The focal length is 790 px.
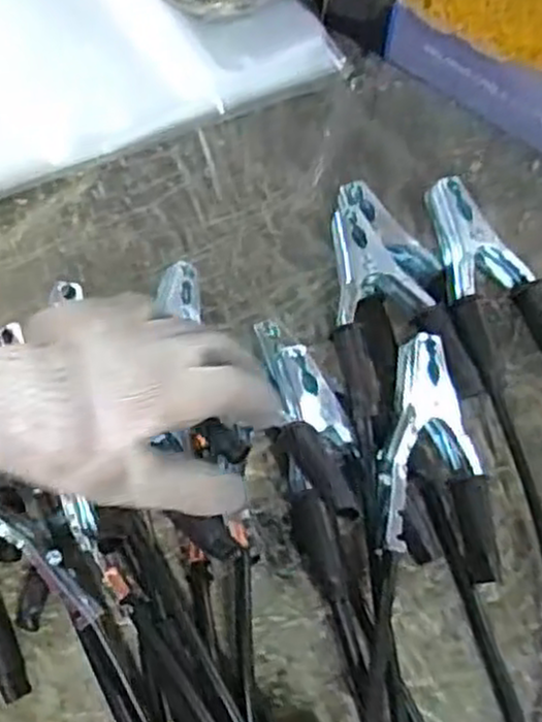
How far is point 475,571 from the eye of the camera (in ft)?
1.606

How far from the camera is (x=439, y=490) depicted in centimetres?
49.8

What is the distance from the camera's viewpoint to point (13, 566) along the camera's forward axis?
457 mm

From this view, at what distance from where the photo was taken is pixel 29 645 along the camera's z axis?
0.439m

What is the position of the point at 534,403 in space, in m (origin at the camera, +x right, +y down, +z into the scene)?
(0.163, 0.029, 0.538)

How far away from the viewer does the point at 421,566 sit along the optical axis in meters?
0.488

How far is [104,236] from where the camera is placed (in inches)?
22.28

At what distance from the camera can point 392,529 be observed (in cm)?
45.0

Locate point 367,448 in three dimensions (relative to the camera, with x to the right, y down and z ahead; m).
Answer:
(0.053, 0.053, 0.483)

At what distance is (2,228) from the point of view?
0.561 m

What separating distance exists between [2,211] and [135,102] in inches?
5.31

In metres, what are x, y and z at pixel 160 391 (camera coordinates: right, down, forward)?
(-0.049, 0.014, 0.334)

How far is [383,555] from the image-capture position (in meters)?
0.447
